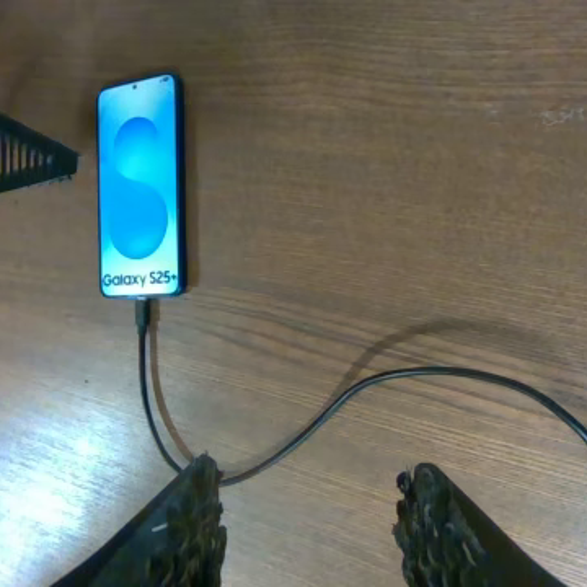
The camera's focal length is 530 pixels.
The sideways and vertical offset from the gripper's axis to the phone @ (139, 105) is 13.3 cm left and 3.6 cm up.
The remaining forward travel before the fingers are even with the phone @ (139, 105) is 33.3 cm.
